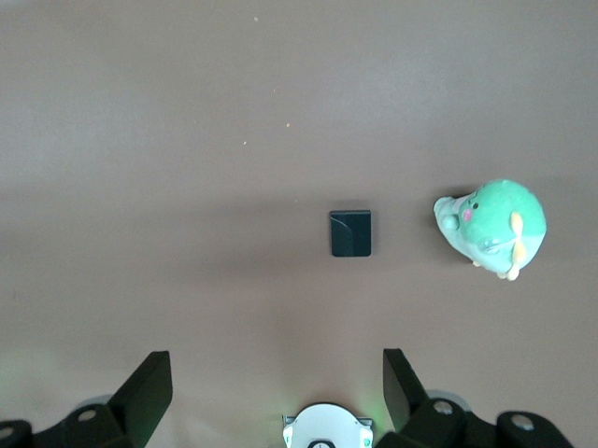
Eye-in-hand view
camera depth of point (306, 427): 72.1 cm
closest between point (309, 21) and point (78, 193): point (309, 21)
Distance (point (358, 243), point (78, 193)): 55.8 cm
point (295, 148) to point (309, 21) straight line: 20.7 cm
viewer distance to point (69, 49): 64.8 cm
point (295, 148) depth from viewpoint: 63.7 cm
